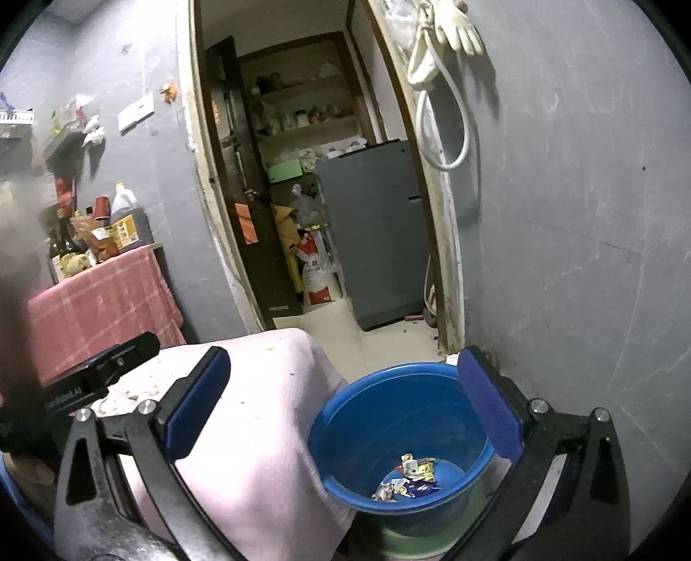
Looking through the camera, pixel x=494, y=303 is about 31.7 in away.
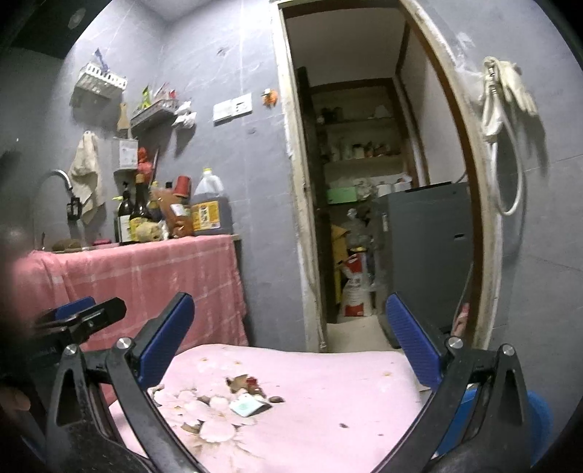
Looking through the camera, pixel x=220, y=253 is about 25.4 in away.
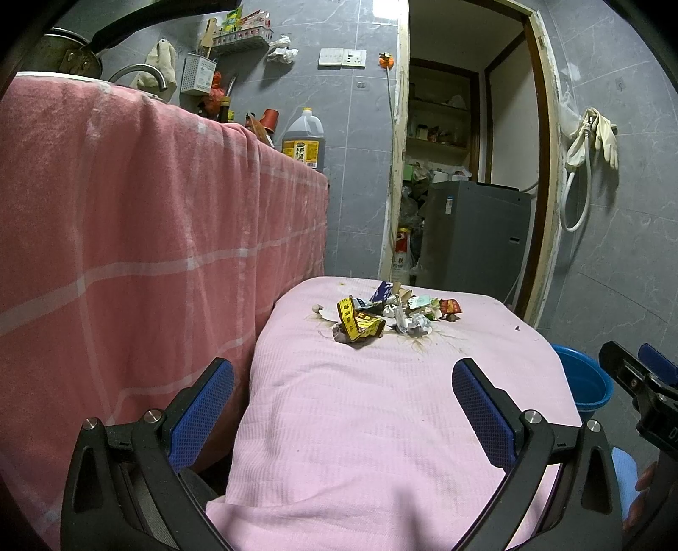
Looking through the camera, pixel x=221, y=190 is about 8.2 in away.
